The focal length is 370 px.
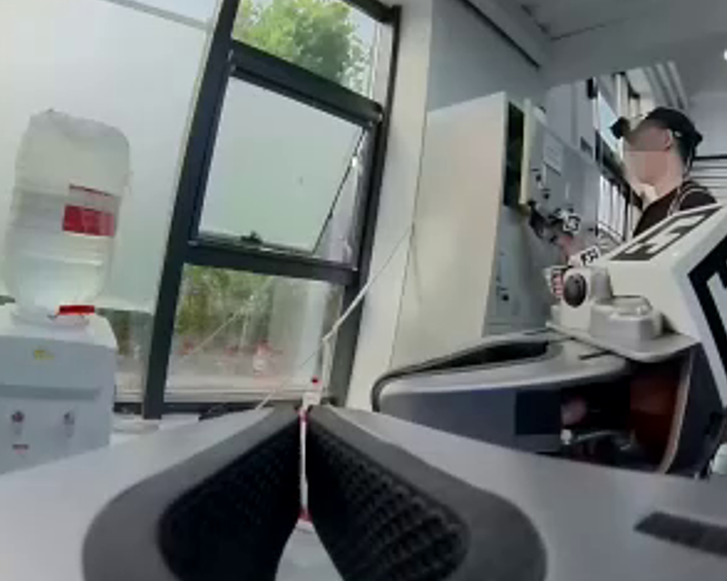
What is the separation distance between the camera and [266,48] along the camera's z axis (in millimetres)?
1427

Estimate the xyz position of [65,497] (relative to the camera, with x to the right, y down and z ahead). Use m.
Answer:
(-0.055, 0.044, 0.057)

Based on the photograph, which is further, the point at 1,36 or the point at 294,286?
the point at 294,286

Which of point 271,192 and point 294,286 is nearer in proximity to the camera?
point 271,192

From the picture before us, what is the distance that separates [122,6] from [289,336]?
64.83 inches

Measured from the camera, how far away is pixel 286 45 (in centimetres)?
148.9

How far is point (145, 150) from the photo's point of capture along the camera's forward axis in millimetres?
1206

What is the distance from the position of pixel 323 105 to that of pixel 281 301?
0.953 metres

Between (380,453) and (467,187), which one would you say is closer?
(380,453)

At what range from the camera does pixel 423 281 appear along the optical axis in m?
1.619

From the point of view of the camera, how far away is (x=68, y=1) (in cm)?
88.8

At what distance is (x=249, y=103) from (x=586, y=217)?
187.7 centimetres

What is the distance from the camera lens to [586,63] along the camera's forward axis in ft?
6.976

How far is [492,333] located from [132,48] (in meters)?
1.775

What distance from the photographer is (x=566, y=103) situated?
8.875 feet

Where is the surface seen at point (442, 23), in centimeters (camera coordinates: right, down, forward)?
(46.7, -136.9, 167.4)

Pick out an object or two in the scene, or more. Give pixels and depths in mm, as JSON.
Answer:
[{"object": "dispenser", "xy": [40, 388], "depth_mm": 612}]

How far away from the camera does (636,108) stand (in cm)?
530.5
